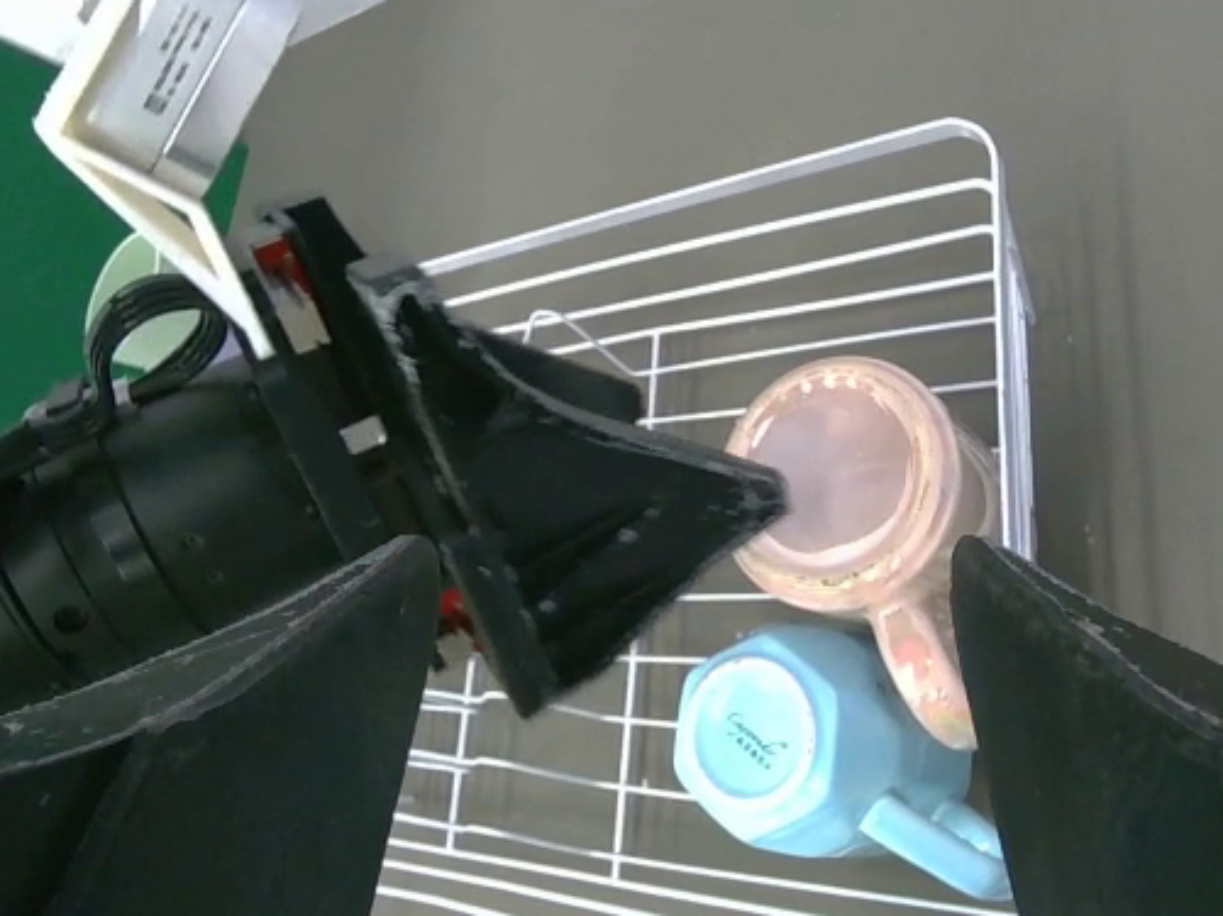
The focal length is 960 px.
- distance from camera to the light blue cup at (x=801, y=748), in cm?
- Close to 29.0 centimetres.
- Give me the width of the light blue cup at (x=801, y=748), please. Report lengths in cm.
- Best guess: 6.4 centimetres.
